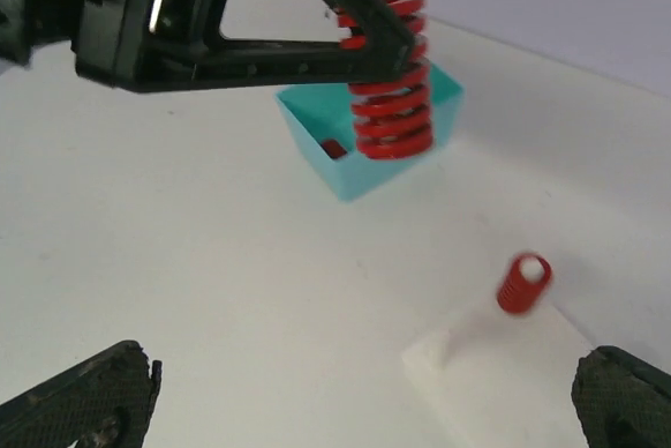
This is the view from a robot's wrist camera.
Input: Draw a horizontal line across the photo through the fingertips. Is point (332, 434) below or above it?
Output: below
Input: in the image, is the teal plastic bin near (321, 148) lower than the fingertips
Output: no
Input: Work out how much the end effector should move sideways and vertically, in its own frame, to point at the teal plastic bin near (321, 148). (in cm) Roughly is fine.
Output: left: 3, then down: 5
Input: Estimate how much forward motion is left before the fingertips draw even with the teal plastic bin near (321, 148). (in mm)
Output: 305
